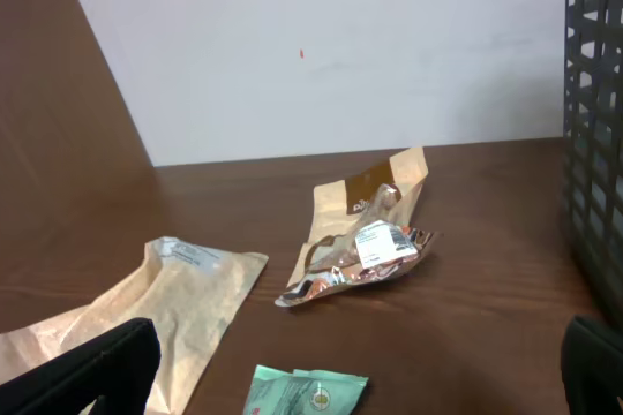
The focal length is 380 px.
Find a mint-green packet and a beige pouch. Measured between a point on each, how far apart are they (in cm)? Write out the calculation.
Mint-green packet: pixel (306, 392), depth ≈ 23.3 cm
Beige pouch: pixel (188, 286), depth ≈ 35.1 cm
Gap in the image plane ≈ 12.7 cm
Depth gap = 35.1 - 23.3 = 11.8 cm
Straight-line distance = sqrt(gap in the image plane^2 + depth gap^2) = sqrt(12.7^2 + 11.8^2) = 17.3 cm
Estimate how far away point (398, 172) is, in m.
0.451
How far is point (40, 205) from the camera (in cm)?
53.1
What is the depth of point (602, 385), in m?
0.078
